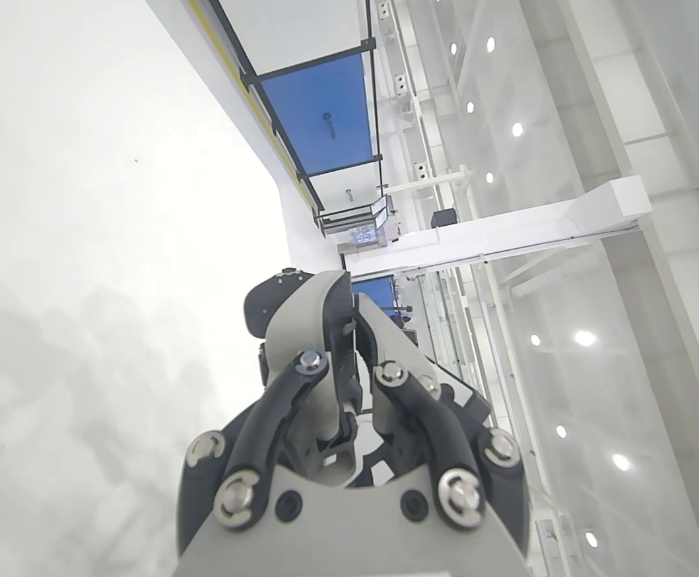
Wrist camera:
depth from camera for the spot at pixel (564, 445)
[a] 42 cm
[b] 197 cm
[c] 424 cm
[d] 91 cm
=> c
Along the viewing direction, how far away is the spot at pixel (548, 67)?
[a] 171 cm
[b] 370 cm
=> b
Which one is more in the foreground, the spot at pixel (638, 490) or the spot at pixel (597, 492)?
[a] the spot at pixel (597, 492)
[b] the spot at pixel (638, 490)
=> b
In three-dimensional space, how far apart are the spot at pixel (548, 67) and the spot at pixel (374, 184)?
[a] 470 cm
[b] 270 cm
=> b
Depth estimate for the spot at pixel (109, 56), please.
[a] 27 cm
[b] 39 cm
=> a
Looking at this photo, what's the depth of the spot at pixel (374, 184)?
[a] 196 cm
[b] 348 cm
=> b
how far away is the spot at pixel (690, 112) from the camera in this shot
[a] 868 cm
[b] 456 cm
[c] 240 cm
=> c
